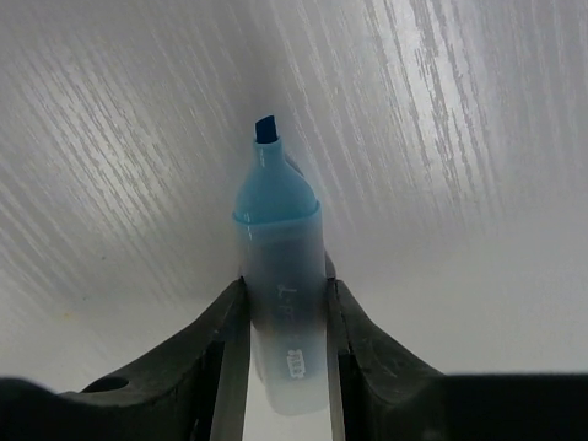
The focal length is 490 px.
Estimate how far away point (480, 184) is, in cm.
13.5
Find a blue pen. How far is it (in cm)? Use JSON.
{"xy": [278, 209], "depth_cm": 12.5}
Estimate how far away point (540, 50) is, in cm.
11.7
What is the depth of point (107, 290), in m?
0.146
